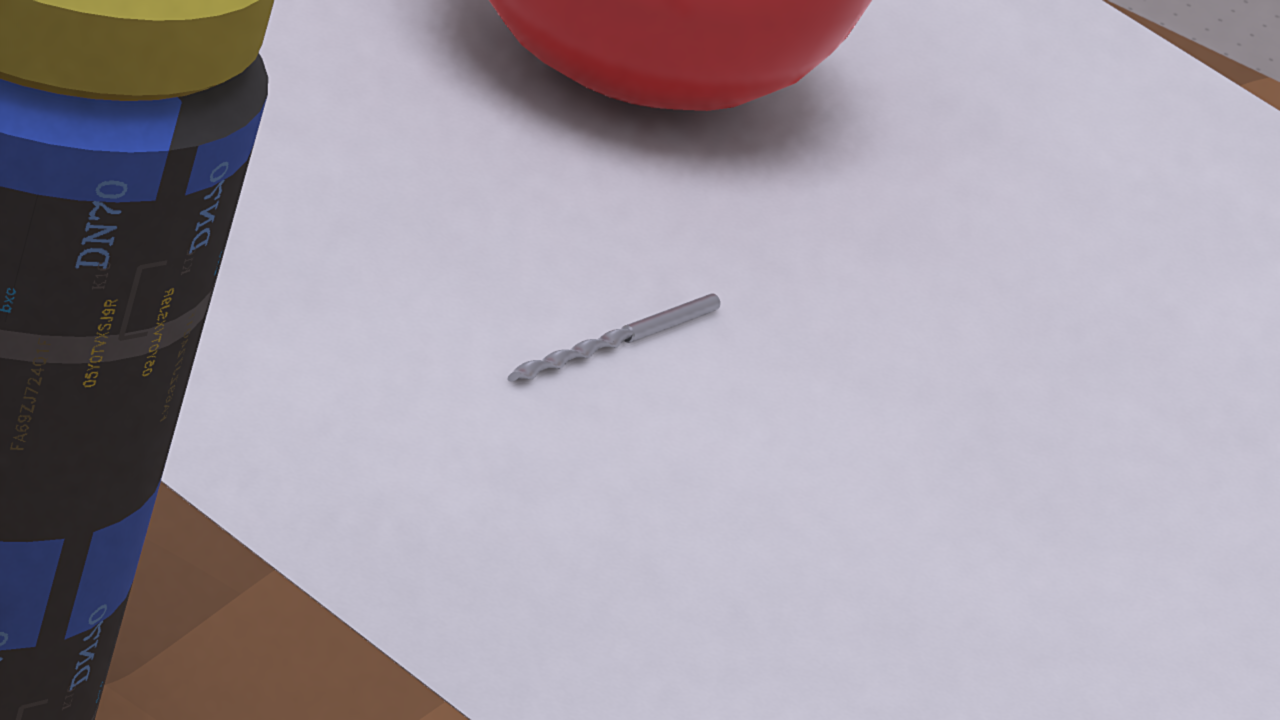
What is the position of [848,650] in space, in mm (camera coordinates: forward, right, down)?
(862, 33, 46)

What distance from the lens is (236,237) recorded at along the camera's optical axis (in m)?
0.925

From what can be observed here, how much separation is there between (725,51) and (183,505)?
18.1 centimetres

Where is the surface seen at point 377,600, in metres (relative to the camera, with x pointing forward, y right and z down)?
(0.835, -0.041, 0.037)

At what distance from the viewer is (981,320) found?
97.7 centimetres

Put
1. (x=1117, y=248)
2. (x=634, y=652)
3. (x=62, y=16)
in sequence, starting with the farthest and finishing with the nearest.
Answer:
(x=1117, y=248) → (x=634, y=652) → (x=62, y=16)

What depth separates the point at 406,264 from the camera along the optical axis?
0.934m

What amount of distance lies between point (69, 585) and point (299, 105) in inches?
10.16

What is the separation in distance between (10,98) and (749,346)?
275 mm

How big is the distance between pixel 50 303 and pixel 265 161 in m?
0.254

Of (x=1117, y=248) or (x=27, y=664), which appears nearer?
(x=27, y=664)

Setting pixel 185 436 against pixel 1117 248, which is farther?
pixel 1117 248

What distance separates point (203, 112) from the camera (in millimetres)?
701

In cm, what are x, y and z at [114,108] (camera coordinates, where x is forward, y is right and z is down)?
(69.2, -6.7, -3.2)

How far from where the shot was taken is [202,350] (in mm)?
888

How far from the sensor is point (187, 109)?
0.699 m

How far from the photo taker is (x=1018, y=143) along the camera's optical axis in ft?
3.437

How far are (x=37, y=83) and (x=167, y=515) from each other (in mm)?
165

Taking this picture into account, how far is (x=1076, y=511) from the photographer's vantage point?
36.37 inches

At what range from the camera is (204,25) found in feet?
2.267

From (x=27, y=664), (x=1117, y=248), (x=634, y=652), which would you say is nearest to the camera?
(x=27, y=664)

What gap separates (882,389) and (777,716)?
0.386ft
